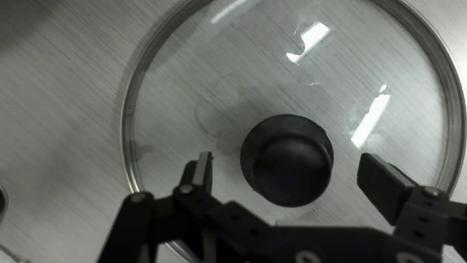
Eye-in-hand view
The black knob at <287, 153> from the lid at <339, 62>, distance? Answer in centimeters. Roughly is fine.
8 centimeters.
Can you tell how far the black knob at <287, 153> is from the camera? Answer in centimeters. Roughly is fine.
16 centimeters.
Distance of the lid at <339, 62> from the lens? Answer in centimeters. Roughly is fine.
19 centimeters.
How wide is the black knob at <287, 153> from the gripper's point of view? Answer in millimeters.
58 millimeters.
